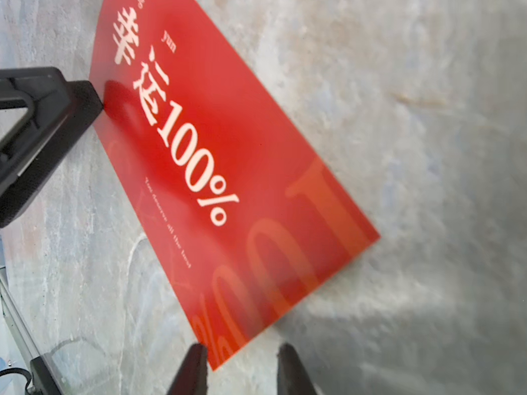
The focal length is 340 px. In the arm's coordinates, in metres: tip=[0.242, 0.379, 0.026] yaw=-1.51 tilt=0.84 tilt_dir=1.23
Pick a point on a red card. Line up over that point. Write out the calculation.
Red card: pixel (253, 223)
Going straight down, the gripper lands at: (280, 340)
Error right in the picture ≈ -0.010 m
Error up in the picture ≈ 0.034 m
Picture right, in the arm's axes = (cos(yaw), sin(yaw)) = (cos(-1.51), sin(-1.51)) = (0.061, -0.998)
Picture up, in the arm's axes = (-sin(yaw), cos(yaw)) = (0.998, 0.061)
Move = error right × picture right + error up × picture up = -0.010 × (0.061, -0.998) + 0.034 × (0.998, 0.061) = (0.033, 0.012) m
Target = tip + move = (0.242, 0.379) + (0.033, 0.012) = (0.275, 0.391) m
Length of the move = √(0.033² + 0.012²) = 0.035 m
Lined up to begin with (within 0.02 m)? 0.035 ≥ 0.02, so no
